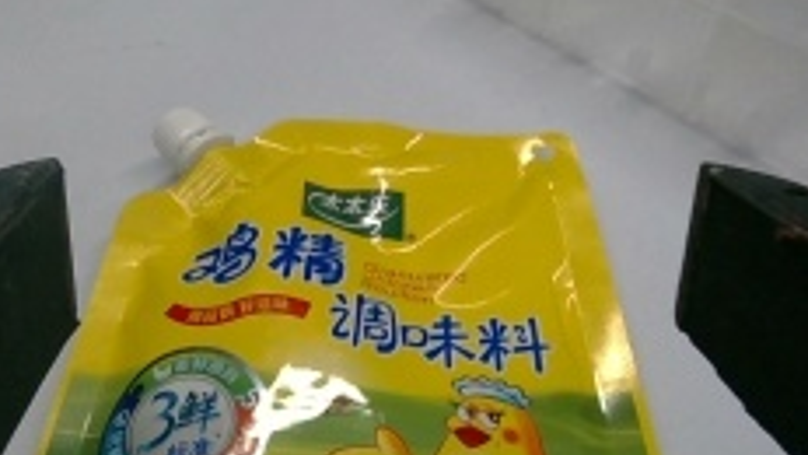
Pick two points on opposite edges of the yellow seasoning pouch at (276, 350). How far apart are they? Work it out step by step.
Physical size: about 15.2 cm
Edge pixels: (78, 350), (627, 350)
Size in the image = 627 - 78 = 549 px
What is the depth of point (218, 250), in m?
0.220
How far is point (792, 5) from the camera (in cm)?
30.6
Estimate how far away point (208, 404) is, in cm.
18.2
